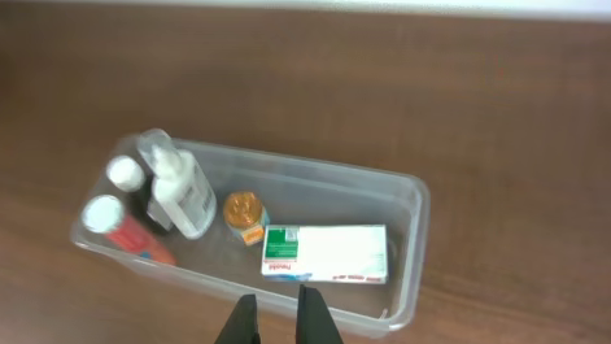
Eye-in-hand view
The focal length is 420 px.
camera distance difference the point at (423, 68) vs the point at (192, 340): 157 mm
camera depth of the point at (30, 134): 600 mm
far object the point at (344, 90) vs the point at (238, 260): the point at (344, 90)
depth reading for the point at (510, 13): 608 mm
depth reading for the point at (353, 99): 562 mm
